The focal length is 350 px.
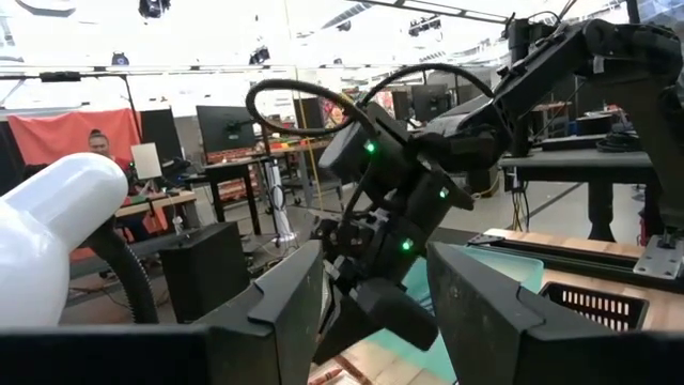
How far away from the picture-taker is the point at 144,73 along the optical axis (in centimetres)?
434.0

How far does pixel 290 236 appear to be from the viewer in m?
3.774

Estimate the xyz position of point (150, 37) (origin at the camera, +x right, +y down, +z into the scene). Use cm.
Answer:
(-245.5, -198.5, 431.6)

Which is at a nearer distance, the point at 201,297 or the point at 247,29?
the point at 201,297

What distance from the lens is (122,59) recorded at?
163.91 inches

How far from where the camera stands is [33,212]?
0.231m

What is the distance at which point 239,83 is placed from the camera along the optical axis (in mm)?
5168

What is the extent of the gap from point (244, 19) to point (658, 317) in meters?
5.595

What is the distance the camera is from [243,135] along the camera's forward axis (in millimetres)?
3391

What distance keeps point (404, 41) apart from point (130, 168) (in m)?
4.176

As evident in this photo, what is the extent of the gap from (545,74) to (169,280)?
2424 mm

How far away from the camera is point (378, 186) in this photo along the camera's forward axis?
1.007 ft

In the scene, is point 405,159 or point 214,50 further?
point 214,50

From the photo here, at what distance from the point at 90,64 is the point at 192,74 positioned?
1.182 metres

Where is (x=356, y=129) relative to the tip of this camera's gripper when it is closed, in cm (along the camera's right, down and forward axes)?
(-0.1, -7.3, 17.7)

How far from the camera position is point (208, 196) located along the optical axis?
3557mm

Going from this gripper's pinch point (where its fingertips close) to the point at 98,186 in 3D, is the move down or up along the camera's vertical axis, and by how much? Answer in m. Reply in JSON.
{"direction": "up", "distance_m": 0.026}

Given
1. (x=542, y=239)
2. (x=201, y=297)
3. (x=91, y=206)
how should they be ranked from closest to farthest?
(x=91, y=206), (x=542, y=239), (x=201, y=297)

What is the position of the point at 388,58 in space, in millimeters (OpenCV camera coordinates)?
(666, -2110, 5306)

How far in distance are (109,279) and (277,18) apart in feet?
13.430

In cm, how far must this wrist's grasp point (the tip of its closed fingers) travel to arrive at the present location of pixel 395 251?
18.9

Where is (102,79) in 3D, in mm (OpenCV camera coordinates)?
(-2869, -1369, 4042)

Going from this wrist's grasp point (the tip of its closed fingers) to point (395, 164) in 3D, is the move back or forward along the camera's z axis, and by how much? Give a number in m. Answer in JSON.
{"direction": "forward", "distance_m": 0.191}

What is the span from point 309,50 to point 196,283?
14.008 ft

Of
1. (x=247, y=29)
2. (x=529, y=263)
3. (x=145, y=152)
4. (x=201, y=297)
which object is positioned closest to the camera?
(x=529, y=263)

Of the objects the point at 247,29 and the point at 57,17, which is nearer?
the point at 57,17

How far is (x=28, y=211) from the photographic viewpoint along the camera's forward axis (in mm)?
230
